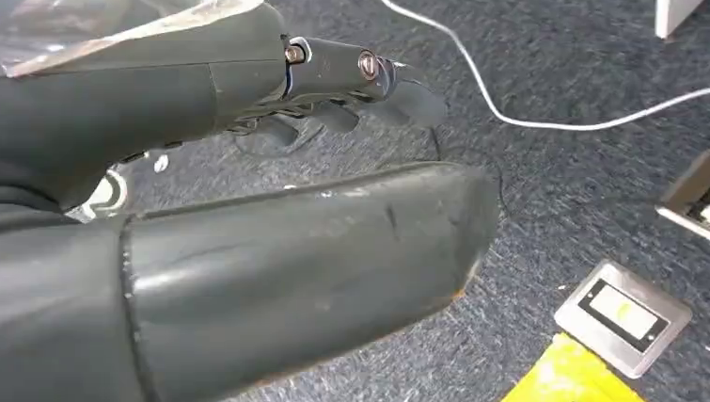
Prompt: Of the spot at (545, 242) and the spot at (269, 160), which lies nearer to the camera?
Response: the spot at (545, 242)

Prompt: Estimate the true distance between the spot at (541, 237) and the spot at (427, 9). In centimeters, please.
Response: 56.5 cm

Prompt: Depth reading at the spot at (554, 22)? In centimeters, please.
Response: 75.9 cm

Prompt: What's the distance to the spot at (660, 70) from the camera position? In centimeters, please.
Response: 65.0 cm

Prompt: Tell me the distance from the viewpoint to the spot at (541, 237). In centimeters, please.
Response: 62.2 cm

Prompt: Now determine: the spot at (427, 9) or the spot at (667, 206), which is farther from the camera?
Response: the spot at (427, 9)

